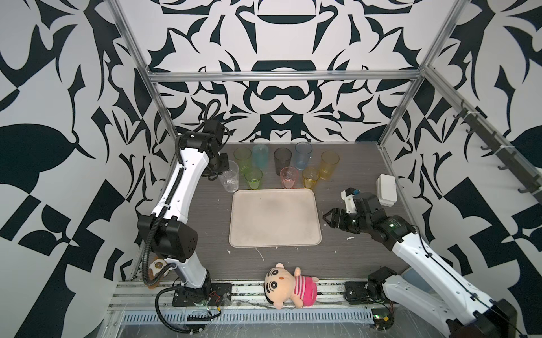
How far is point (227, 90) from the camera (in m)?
1.04
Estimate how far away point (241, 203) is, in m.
1.00
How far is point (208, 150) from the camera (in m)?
0.56
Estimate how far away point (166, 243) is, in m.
0.47
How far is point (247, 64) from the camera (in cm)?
94.0
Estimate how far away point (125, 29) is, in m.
0.81
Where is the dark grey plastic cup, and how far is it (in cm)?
(282, 156), 101.5 cm
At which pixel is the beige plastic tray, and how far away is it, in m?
(274, 217), 0.941 m
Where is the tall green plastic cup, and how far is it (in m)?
(243, 155), 1.001 m
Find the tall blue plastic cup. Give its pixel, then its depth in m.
(303, 149), 1.043 m
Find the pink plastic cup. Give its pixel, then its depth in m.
(289, 176), 1.063 m
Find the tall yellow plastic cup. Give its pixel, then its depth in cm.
(329, 159), 98.9 cm
